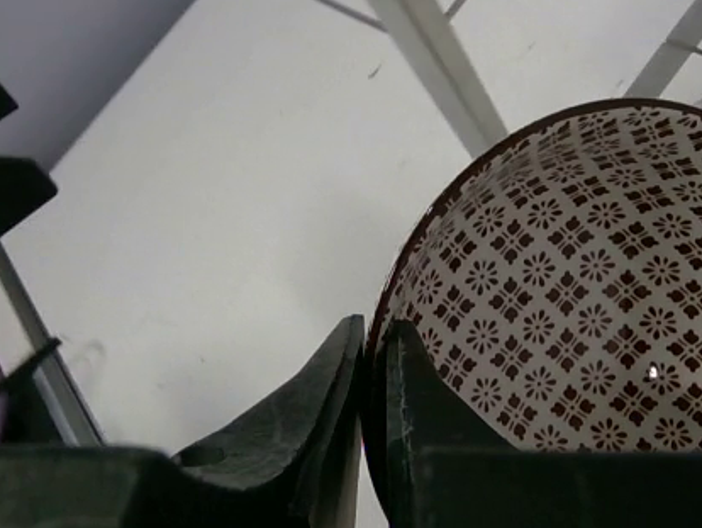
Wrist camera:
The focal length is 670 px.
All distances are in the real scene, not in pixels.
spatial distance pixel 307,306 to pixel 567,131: 11 inches
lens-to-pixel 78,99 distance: 25 inches
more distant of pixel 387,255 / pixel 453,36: pixel 387,255
